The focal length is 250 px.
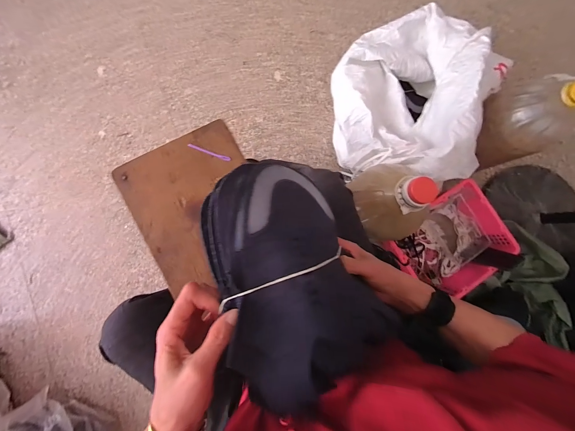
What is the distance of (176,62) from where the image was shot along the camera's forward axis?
3.063ft

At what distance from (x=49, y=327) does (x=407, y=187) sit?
1.10 metres

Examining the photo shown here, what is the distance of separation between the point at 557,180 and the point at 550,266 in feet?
1.24

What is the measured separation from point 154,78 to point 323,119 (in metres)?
0.64

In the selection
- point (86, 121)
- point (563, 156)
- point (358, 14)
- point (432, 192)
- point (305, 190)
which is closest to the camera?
point (305, 190)

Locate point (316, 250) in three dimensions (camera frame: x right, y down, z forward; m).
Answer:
(0.034, 0.041, 0.293)

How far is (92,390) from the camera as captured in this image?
0.77 metres

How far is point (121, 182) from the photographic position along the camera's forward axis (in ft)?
1.51

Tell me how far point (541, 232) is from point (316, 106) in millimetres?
1013

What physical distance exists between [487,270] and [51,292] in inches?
56.52

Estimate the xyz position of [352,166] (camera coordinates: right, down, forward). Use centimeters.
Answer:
(20.8, -15.6, 79.8)

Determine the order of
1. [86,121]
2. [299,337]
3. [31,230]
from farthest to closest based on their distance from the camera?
[86,121]
[31,230]
[299,337]

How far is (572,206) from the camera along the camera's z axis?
3.388 feet

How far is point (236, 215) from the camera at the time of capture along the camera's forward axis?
0.26 meters

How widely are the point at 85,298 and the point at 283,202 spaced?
2.889 feet

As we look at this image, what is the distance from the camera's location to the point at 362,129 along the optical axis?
78.9 cm

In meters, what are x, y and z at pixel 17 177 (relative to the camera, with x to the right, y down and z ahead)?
(-0.888, -0.125, 0.826)

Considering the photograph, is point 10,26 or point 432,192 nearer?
point 432,192

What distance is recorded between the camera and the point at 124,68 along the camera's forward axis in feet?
3.01

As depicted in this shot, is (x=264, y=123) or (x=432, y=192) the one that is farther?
(x=264, y=123)

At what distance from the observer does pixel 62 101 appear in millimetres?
881

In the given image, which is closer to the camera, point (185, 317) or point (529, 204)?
point (185, 317)

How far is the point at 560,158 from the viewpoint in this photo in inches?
44.06
